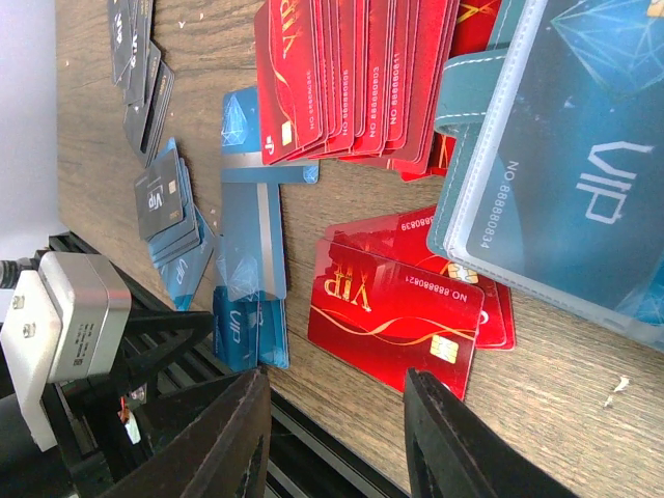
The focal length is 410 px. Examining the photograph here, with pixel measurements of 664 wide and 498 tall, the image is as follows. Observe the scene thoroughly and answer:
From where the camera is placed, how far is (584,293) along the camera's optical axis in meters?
0.109

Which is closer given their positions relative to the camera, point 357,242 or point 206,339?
point 357,242

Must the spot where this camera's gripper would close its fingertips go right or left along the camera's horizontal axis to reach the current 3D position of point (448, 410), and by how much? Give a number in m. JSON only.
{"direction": "right", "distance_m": 0.020}

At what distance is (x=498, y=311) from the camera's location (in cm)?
14.0

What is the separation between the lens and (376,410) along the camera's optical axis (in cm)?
18.4

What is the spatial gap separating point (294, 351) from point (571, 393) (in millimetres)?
135

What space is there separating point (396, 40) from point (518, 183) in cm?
7.5

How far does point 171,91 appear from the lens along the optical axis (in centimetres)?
30.2

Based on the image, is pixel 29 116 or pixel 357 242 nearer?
pixel 357 242

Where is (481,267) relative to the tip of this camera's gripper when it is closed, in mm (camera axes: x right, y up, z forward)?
(46, 29, 32)

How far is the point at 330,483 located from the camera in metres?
0.211

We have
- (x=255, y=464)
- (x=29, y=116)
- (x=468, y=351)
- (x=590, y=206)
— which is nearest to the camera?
(x=255, y=464)

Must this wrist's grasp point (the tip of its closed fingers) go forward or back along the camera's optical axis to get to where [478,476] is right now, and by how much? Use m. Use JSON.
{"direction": "back", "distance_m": 0.041}

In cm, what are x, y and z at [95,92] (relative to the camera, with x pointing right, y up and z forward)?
(-24.6, 16.4, 42.1)

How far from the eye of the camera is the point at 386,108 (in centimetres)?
15.7

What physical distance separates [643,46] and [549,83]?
0.067 ft

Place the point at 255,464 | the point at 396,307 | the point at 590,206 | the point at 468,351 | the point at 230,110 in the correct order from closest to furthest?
1. the point at 255,464
2. the point at 590,206
3. the point at 468,351
4. the point at 396,307
5. the point at 230,110

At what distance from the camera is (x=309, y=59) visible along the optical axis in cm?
18.3

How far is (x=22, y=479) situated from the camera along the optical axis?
0.545 ft

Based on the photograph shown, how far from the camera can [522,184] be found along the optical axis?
0.382 ft

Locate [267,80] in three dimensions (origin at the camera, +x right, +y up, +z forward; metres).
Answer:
(-0.033, 0.090, 0.214)

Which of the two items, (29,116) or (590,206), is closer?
(590,206)

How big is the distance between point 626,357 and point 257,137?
191mm

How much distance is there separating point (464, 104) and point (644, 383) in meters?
0.097

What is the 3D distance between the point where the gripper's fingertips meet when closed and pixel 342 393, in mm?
109

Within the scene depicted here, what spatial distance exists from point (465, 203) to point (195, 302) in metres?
0.227

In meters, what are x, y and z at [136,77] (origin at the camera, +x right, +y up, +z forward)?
(-0.161, 0.143, 0.334)
